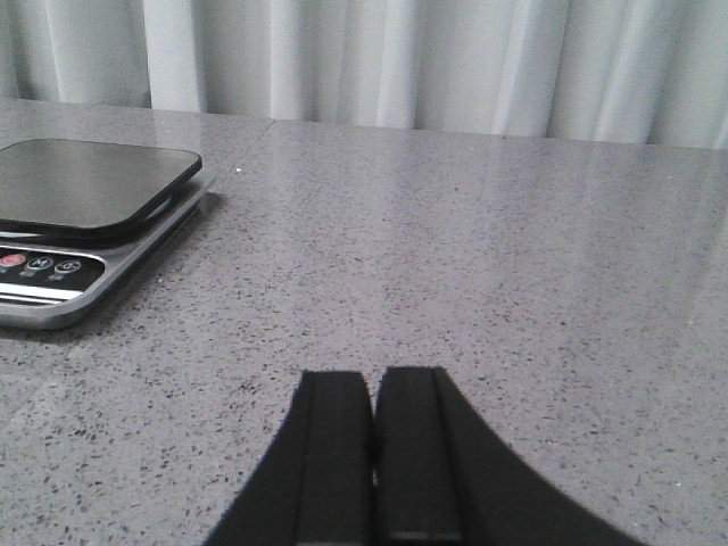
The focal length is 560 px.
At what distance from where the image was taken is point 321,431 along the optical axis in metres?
0.085

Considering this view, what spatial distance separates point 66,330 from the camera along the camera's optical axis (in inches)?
10.76

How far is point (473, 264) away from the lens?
363mm

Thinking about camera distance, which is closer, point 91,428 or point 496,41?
point 91,428

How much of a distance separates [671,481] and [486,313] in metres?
0.122

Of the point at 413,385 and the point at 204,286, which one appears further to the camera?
the point at 204,286

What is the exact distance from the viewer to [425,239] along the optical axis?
1.291ft

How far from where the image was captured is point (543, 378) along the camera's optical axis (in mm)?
262

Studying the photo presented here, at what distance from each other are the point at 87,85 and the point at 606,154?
61.9cm

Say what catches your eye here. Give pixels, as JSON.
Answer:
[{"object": "kitchen scale", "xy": [80, 217]}]

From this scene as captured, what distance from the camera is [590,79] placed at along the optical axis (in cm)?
66.9

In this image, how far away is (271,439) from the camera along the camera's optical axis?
218mm

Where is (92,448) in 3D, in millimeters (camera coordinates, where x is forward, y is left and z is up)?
(209, 99, -70)

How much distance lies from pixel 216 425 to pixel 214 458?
1.7cm

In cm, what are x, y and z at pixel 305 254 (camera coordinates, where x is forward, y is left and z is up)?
(36.3, 3.6, 0.4)

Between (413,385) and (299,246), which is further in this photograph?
(299,246)

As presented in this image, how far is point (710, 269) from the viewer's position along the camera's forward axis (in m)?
0.378

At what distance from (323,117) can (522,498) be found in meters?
0.674
